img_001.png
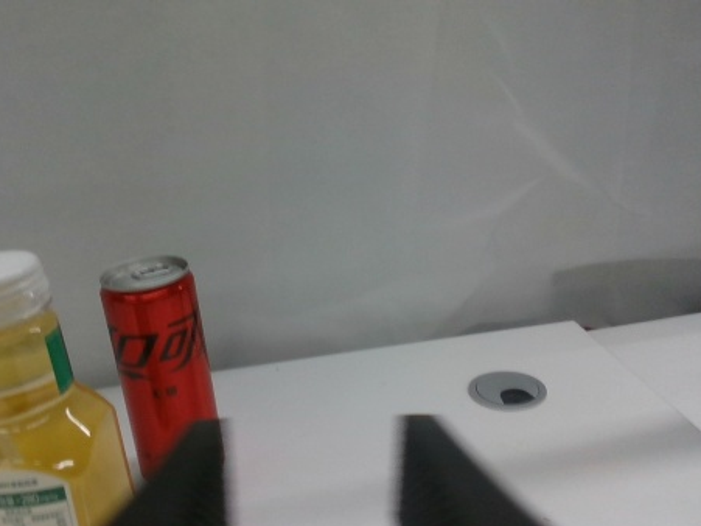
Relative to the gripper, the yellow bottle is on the left.
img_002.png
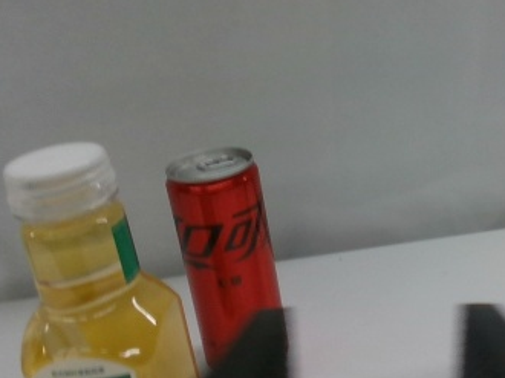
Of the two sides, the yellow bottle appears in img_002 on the left.
